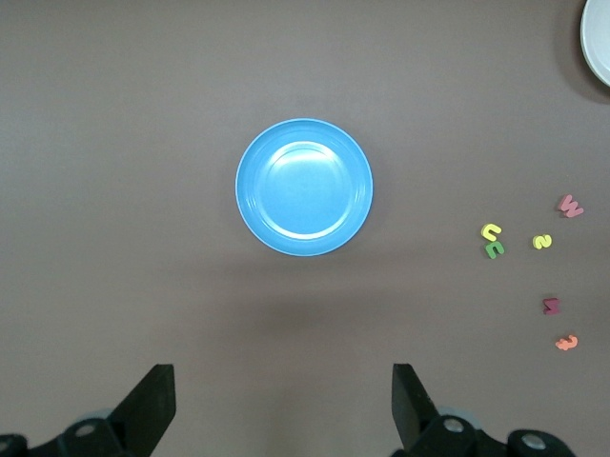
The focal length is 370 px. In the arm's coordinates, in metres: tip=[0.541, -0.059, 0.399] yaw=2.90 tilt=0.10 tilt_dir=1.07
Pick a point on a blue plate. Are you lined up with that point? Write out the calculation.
Blue plate: at (303, 181)
Spot straight below the gripper: (307, 226)
Gap right in the image ≈ -0.005 m
Gap up in the image ≈ 0.068 m
Image right, in the arm's axes = (cos(yaw), sin(yaw)) = (cos(2.90), sin(2.90)) = (-0.971, 0.239)
Image up, in the arm's axes = (-sin(yaw), cos(yaw)) = (-0.239, -0.971)
Move = gap right × image right + gap up × image up = -0.005 × (-0.971, 0.239) + 0.068 × (-0.239, -0.971) = (-0.011, -0.067) m
Goal = tip + move = (0.541, -0.059) + (-0.011, -0.067) = (0.530, -0.126) m
Length of the move = √((-0.011)² + (-0.067)²) = 0.068 m
Lined up (within 0.02 m)? 0.068 ≥ 0.02, so no
